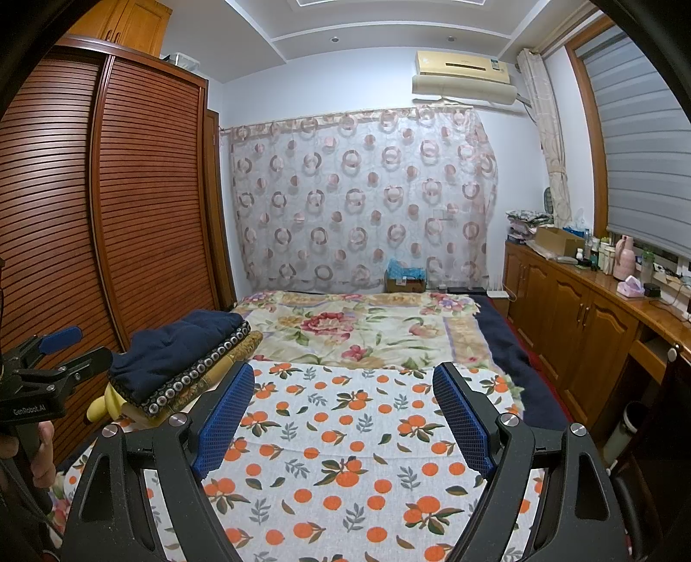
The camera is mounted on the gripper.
I need to know if the surface at [240, 112] is closer than 0.8 meters to the camera. (Y/N)
N
If you stretched a string from the surface at [459, 139] straight to the surface at [240, 112], how long would it be?
1.93 meters
Estimate the camera's range to the surface at [320, 236].
2.17 meters
When you look at this photo, can you tell me which of the two, the surface at [346, 285] or the surface at [256, 354], is positioned farther away from the camera that took it?
the surface at [346, 285]
Which is farther out, the surface at [363, 125] or the surface at [191, 334]?
the surface at [363, 125]
Tell me the distance from the viewpoint to the surface at [459, 139].
1.73 meters
what's the real distance the surface at [363, 125] to the surface at [191, 334]
2.04 meters
Distance from the surface at [256, 354] to the surface at [320, 236]?
1.36 meters
